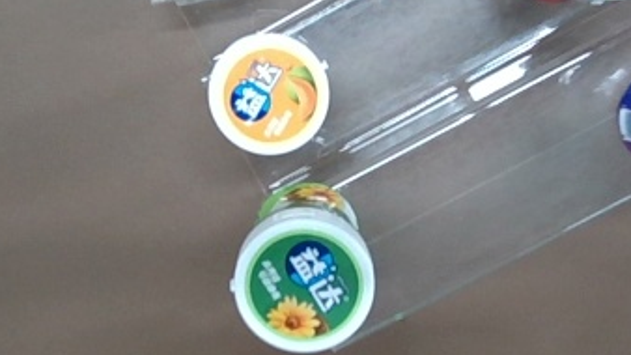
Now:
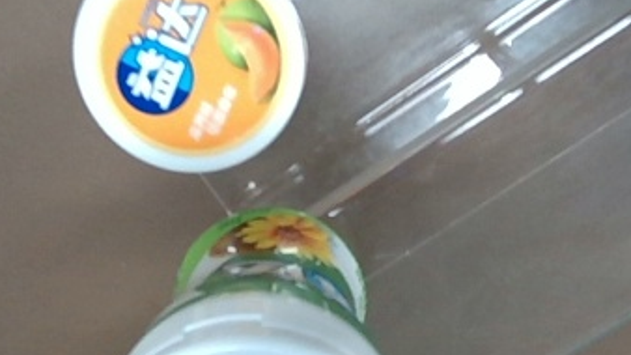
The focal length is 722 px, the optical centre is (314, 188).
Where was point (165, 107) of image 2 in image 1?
[253, 118]
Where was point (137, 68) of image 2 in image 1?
[241, 96]
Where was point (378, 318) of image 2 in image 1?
hidden
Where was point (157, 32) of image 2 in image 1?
[255, 79]
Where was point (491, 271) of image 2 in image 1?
[432, 258]
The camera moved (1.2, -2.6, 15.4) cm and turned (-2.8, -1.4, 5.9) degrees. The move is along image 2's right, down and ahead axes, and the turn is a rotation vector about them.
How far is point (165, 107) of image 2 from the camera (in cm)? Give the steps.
Same point in image 1: (253, 118)
Lens distortion: small
Without the rotation = (253, 118) rotated by (2.8, 1.4, -5.9) degrees = (262, 88)
Disparity in x = 262 - 165 = 97 px
Pixels from centre = 262 - 314 = -52 px
Depth = (focal length * move right - pixels from centre * move ahead) / disparity = (722 * 1.2 - (-52) * 15.4) / 97 = (866.4 - (-800.8)) / 97 = 1667.2 / 97 = 17.2 cm
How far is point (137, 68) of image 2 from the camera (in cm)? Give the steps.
Same point in image 1: (241, 96)
Lens distortion: small
Without the rotation = (241, 96) rotated by (2.8, 1.4, -5.9) degrees = (247, 67)
Disparity in x = 247 - 137 = 110 px
Pixels from centre = 247 - 314 = -67 px
Depth = (focal length * move right - pixels from centre * move ahead) / disparity = (722 * 1.2 - (-67) * 15.4) / 110 = (866.4 - (-1031.8)) / 110 = 1898.2 / 110 = 17.3 cm
